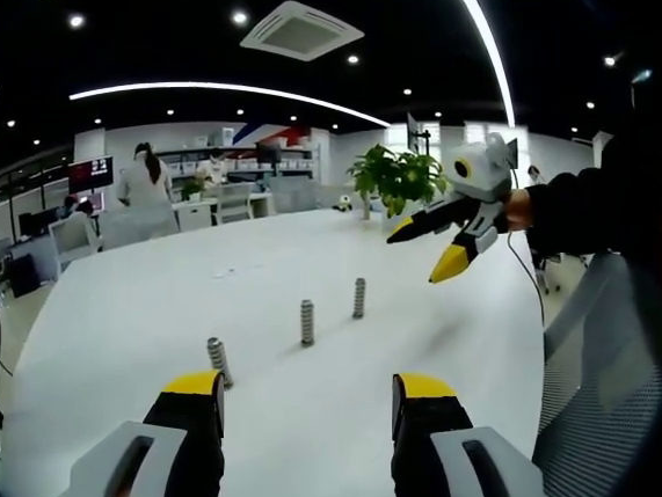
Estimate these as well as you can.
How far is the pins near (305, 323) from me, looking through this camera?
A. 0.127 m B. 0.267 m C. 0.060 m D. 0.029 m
B.
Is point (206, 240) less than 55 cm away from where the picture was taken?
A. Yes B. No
B.
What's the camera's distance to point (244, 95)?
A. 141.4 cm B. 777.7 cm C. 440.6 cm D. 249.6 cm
C.
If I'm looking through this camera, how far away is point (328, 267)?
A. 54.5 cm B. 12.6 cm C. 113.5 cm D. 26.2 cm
A.
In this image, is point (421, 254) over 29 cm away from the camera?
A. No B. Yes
B.
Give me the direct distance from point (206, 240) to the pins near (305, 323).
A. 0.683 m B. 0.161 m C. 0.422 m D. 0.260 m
A.
